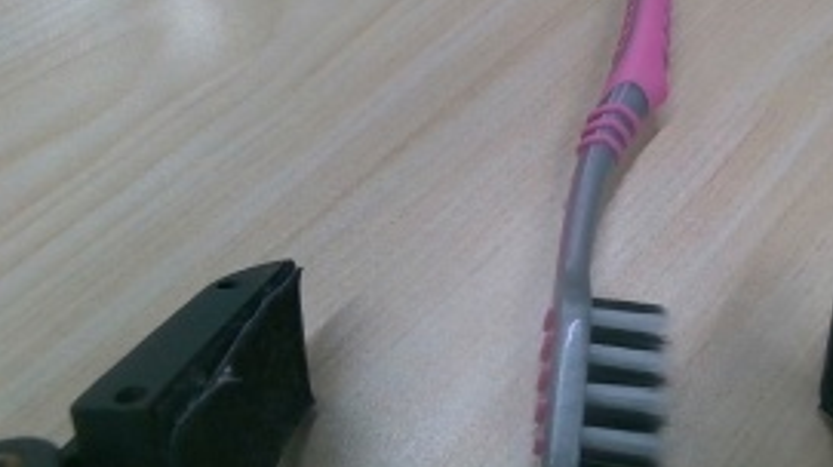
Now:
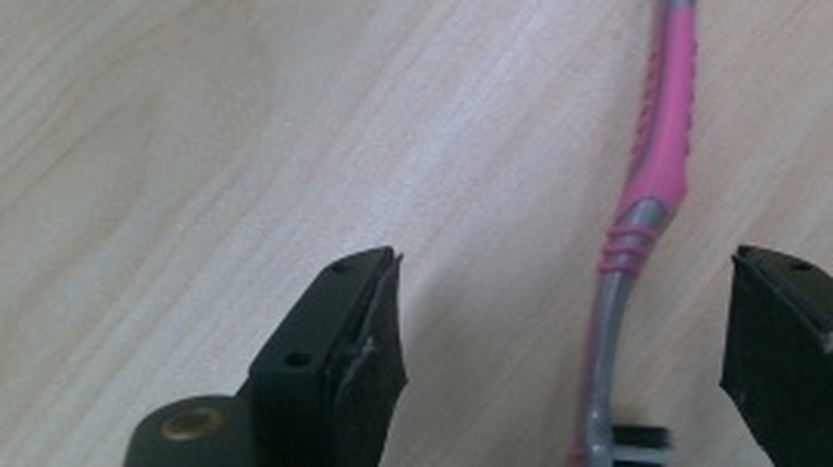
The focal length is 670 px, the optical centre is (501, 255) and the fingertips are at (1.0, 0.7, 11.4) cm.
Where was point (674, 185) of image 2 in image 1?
[656, 80]
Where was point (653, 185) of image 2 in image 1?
[632, 75]
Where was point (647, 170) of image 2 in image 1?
[624, 64]
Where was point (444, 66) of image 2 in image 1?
[436, 15]
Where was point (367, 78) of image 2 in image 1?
[364, 20]
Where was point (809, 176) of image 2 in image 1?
[796, 107]
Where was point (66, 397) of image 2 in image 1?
out of view
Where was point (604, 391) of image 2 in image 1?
[581, 249]
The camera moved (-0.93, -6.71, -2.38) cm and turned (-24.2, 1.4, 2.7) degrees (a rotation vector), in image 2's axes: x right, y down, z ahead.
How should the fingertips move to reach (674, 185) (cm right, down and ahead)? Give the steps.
In image 1: (656, 80)
Lens distortion: small
With the camera's turn undone = (656, 80) rotated by (24.2, -1.4, -2.7) degrees = (656, -291)
Shift in y = -291 - 185 = -476 px
Pixels from centre = -291 - 255 = -546 px
Depth = (focal length × move down - pixels from centre × move ahead) / shift = (670 × (-6.71) - (-546) × (-2.38)) / (-476) = (-4495.7 - 1299.48) / (-476) = -5795.18 / (-476) = 12.2 cm
Right of the camera = (x - centre x) × depth / focal length = (674 - 501) × 12.2 / 670 = 3.2 cm
Down from the camera = (y - centre y) × depth / focal length = (185 - 255) × 12.2 / 670 = -1.3 cm
From the fingertips = (right, down, depth) - fingertips = (3.2, -1.3, 12.2) - (1.0, 0.7, 11.4) = (2.2, -2.0, 0.8) cm
Between the fingers? maybe
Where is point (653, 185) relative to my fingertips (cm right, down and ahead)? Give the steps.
In image 1: (632, 75)
Lens distortion: small
With the camera's turn undone = (632, 75) rotated by (24.2, -1.4, -2.7) degrees = (627, -298)
Shift in y = -298 - 185 = -483 px
Pixels from centre = -298 - 255 = -553 px
Depth = (focal length × move down - pixels from centre × move ahead) / shift = (670 × (-6.71) - (-553) × (-2.38)) / (-483) = (-4495.7 - 1316.14) / (-483) = -5811.84 / (-483) = 12.0 cm
Right of the camera = (x - centre x) × depth / focal length = (653 - 501) × 12.0 / 670 = 2.7 cm
Down from the camera = (y - centre y) × depth / focal length = (185 - 255) × 12.0 / 670 = -1.3 cm
From the fingertips = (right, down, depth) - fingertips = (2.7, -1.3, 12.0) - (1.0, 0.7, 11.4) = (1.7, -2.0, 0.6) cm
Between the fingers? maybe
